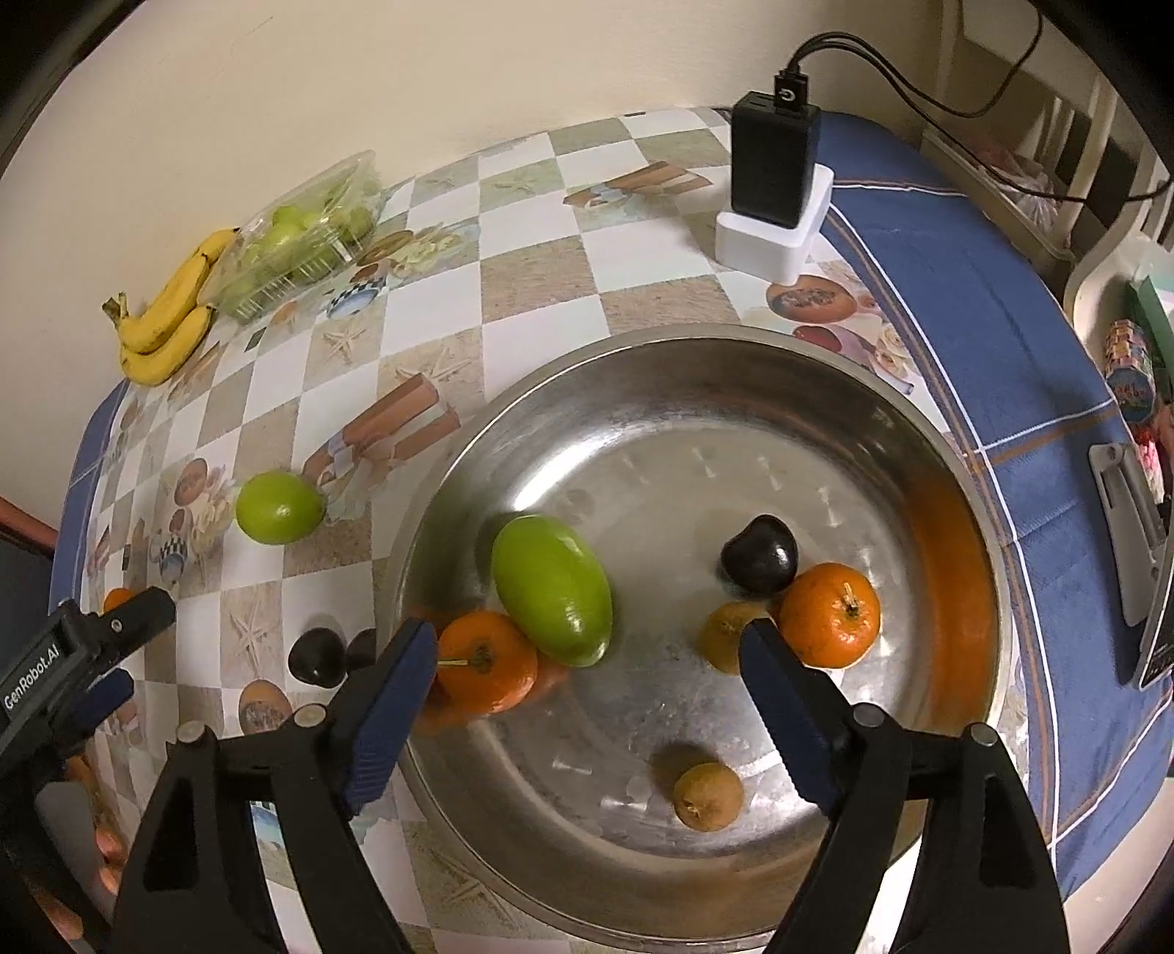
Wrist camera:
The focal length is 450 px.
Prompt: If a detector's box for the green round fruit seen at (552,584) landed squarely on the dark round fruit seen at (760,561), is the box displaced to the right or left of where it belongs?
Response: Right

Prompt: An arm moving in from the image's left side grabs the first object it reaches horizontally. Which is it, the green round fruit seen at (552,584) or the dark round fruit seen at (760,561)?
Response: The green round fruit

